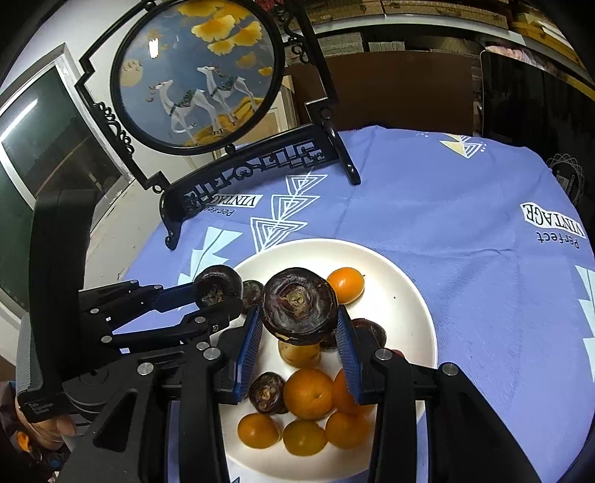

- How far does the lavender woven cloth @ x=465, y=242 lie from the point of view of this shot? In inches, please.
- Approximately 8.8 inches.
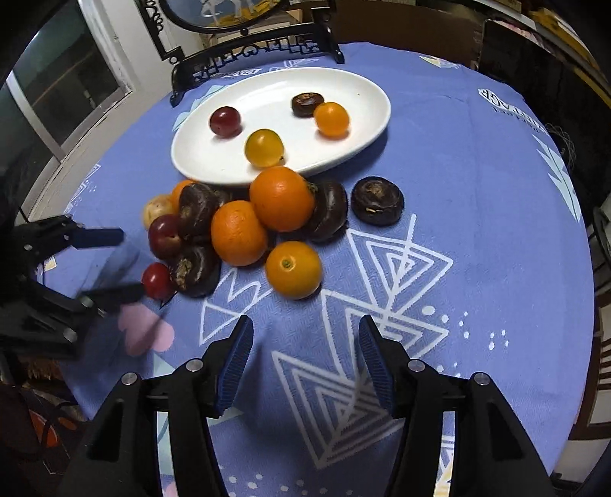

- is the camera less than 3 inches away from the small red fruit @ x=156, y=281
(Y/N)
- N.
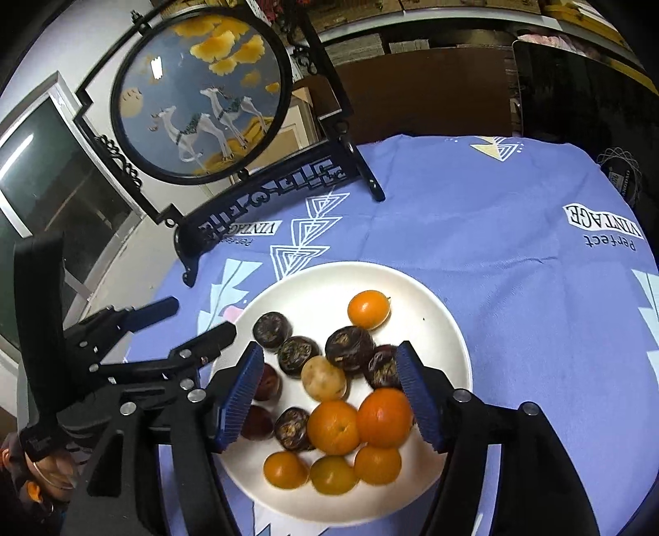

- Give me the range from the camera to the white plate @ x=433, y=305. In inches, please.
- Approximately 8.1 inches.
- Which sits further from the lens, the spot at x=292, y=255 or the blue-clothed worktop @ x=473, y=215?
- The spot at x=292, y=255.
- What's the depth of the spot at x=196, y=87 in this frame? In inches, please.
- Approximately 9.6 inches.
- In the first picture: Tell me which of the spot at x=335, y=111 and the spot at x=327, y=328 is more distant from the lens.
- The spot at x=335, y=111.
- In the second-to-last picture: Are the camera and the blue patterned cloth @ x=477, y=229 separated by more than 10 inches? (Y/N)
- N.
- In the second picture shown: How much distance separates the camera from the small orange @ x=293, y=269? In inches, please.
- Approximately 5.2 inches.
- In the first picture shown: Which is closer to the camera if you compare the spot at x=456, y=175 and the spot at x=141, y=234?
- The spot at x=456, y=175.
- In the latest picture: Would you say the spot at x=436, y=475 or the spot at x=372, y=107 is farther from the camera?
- The spot at x=372, y=107.
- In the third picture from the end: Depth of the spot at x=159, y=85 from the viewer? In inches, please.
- Approximately 9.5 inches.
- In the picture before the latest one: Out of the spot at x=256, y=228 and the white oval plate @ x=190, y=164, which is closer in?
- The spot at x=256, y=228.
